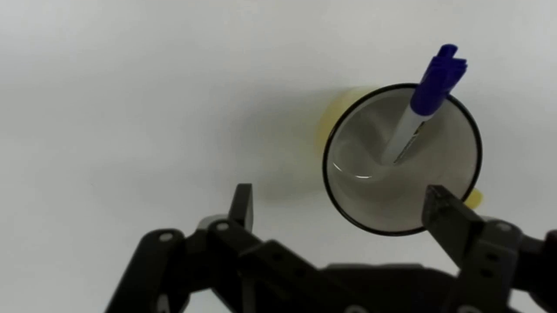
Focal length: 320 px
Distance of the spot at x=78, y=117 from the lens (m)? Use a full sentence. The camera is separated from the spot at x=78, y=117 by 0.275 m.
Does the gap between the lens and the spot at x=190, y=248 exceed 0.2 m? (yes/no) No.
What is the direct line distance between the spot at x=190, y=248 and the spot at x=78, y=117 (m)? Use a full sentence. A string stretched from the spot at x=190, y=248 to the spot at x=78, y=117 would measure 0.227 m.
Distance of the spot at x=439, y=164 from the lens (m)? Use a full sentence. From the look of it, the spot at x=439, y=164 is 0.240 m from the camera.
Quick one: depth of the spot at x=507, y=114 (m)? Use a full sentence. The estimated depth of the spot at x=507, y=114 from the camera is 0.274 m.
